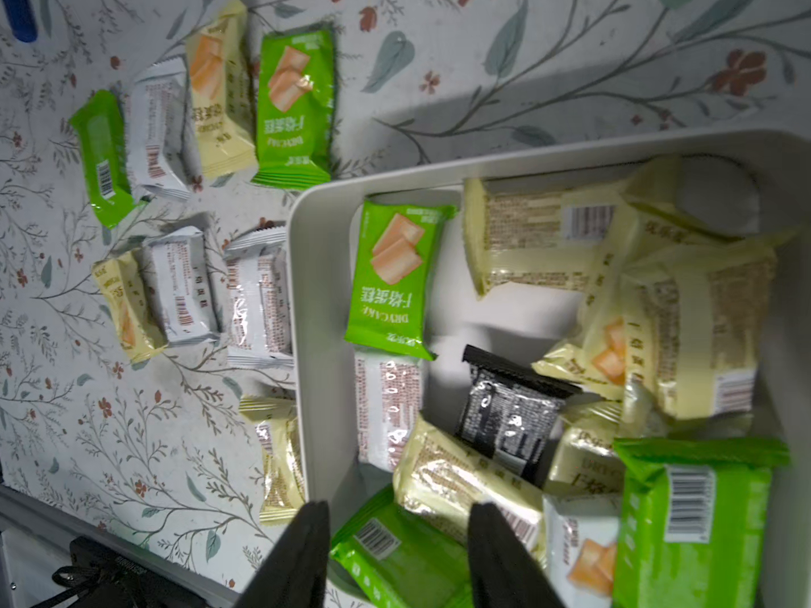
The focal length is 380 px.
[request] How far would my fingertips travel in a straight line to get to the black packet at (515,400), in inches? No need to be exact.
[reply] approx 4 inches
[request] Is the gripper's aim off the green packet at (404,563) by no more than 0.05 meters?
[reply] No.
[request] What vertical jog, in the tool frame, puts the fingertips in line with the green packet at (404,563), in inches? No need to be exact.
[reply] In the end effector's frame, the vertical correction needed to align with the green packet at (404,563) is 4 inches down.
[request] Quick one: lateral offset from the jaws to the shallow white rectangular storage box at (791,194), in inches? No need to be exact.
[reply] For the shallow white rectangular storage box at (791,194): 5 inches right.
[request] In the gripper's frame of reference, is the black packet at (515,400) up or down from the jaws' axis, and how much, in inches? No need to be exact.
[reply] For the arm to point straight at the black packet at (515,400), its up/down shift in the gripper's frame is 1 inch down.
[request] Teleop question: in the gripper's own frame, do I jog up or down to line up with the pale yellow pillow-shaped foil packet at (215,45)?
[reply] In the gripper's own frame, pointing straight at the pale yellow pillow-shaped foil packet at (215,45) requires the gripper to move up.
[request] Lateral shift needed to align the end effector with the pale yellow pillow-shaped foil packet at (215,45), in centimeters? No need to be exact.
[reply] Best guess: 11 centimeters left.
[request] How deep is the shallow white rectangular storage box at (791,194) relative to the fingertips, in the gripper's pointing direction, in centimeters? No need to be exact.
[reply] That'd be 6 centimeters.
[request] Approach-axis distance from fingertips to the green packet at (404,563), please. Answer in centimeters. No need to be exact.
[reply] It's 4 centimeters.
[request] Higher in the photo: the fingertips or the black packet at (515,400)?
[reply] In the photo, the black packet at (515,400) appears higher than the fingertips.
